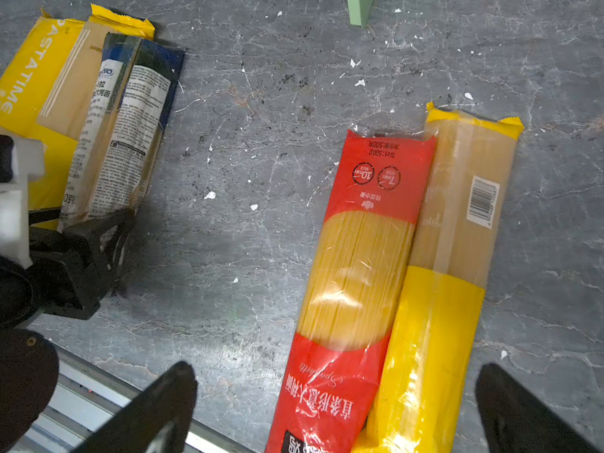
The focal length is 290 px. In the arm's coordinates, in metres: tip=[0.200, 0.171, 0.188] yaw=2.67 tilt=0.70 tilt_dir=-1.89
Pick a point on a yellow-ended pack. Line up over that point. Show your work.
Yellow-ended pack: pixel (442, 310)
Going straight down, the gripper lands at: (365, 319)
Gap right in the image ≈ 0.059 m
Gap up in the image ≈ 0.009 m
Image right, in the arm's axes = (cos(yaw), sin(yaw)) = (cos(2.67), sin(2.67)) = (-0.891, 0.454)
Image up, in the arm's axes = (-sin(yaw), cos(yaw)) = (-0.454, -0.891)
Move = gap right × image right + gap up × image up = 0.059 × (-0.891, 0.454) + 0.009 × (-0.454, -0.891) = (-0.057, 0.019) m
Goal = tip + move = (0.200, 0.171) + (-0.057, 0.019) = (0.143, 0.190) m
Distance to move = √((-0.057)² + 0.019²) = 0.060 m
Lined up to begin with (within 0.02 m)? 0.060 ≥ 0.02, so no
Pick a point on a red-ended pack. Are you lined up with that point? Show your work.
Red-ended pack: pixel (358, 273)
Going straight down, the gripper lands at: (365, 319)
Gap right in the image ≈ -0.006 m
Gap up in the image ≈ 0.034 m
Image right, in the arm's axes = (cos(yaw), sin(yaw)) = (cos(2.67), sin(2.67)) = (-0.891, 0.454)
Image up, in the arm's axes = (-sin(yaw), cos(yaw)) = (-0.454, -0.891)
Move = gap right × image right + gap up × image up = -0.006 × (-0.891, 0.454) + 0.034 × (-0.454, -0.891) = (-0.010, -0.033) m
Goal = tip + move = (0.200, 0.171) + (-0.010, -0.033) = (0.190, 0.138) m
Distance to move = √((-0.010)² + (-0.033)²) = 0.034 m
Lined up (within 0.02 m)? 0.034 ≥ 0.02, so no
